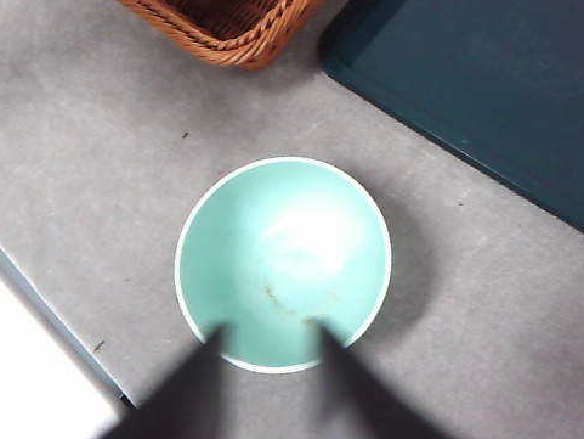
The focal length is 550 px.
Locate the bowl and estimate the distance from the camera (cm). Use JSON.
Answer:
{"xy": [283, 263], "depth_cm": 35.2}

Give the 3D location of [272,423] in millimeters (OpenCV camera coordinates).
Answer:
(-12, 120, 325)

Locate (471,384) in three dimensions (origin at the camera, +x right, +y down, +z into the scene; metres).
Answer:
(0.099, 0.091, 0.311)

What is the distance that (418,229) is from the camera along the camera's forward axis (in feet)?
1.130

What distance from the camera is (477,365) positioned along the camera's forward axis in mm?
313

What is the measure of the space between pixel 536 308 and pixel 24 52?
43.6cm

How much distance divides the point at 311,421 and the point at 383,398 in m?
0.251

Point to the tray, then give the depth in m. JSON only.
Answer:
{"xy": [514, 72], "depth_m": 0.359}

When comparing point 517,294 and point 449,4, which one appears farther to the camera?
point 449,4

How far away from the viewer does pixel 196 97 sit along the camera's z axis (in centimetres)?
40.8

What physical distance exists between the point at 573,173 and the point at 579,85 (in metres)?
0.059

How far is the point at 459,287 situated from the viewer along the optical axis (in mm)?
328

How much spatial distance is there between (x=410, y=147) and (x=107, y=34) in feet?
0.878

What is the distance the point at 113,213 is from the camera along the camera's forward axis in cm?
39.1

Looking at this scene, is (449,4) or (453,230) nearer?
(453,230)

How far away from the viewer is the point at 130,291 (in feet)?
1.212

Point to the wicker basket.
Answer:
[261, 11]

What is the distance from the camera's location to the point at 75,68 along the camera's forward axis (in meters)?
0.441

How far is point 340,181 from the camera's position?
31.9 centimetres

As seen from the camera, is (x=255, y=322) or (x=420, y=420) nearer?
(x=420, y=420)
